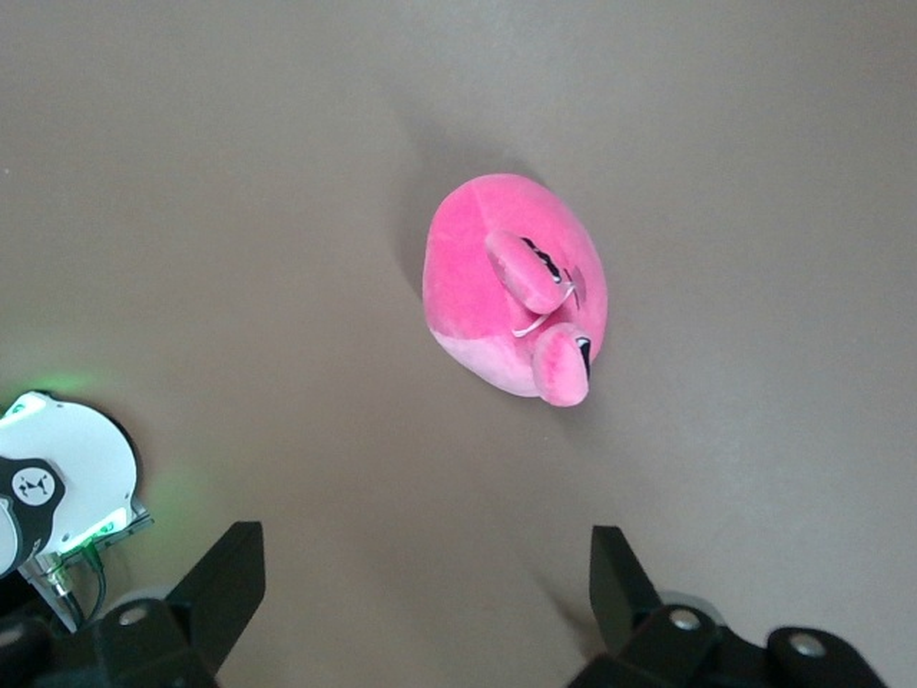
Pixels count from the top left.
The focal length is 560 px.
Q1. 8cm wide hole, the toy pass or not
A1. No.

